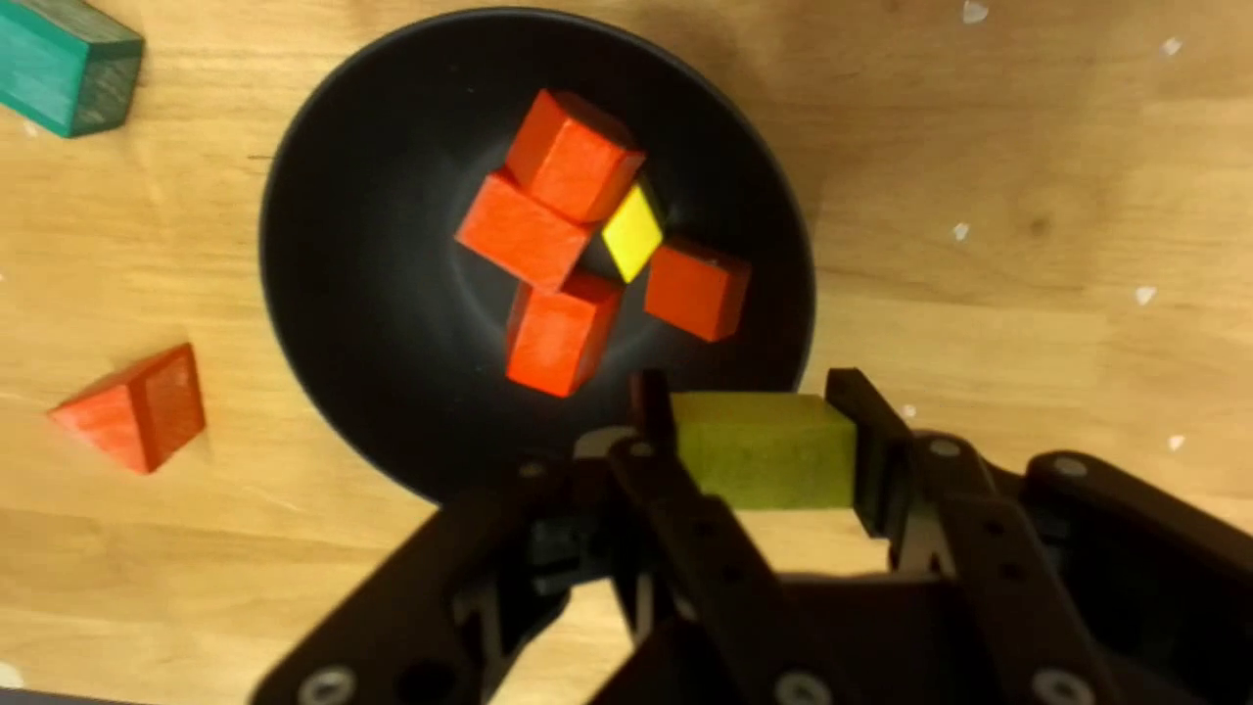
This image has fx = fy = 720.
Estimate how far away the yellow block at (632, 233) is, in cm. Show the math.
Physical span ≈ 1.8 cm
Endpoints: (611, 217), (654, 249)
Span in pixels = √((654 - 611)² + (249 - 217)²) = 54 px
Depth = focal length · physical span / span in pixels = 720 · 1.8 / 54 = 24.0 cm
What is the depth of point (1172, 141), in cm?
24.0
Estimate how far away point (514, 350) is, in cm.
26.0
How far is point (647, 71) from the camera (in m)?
0.202
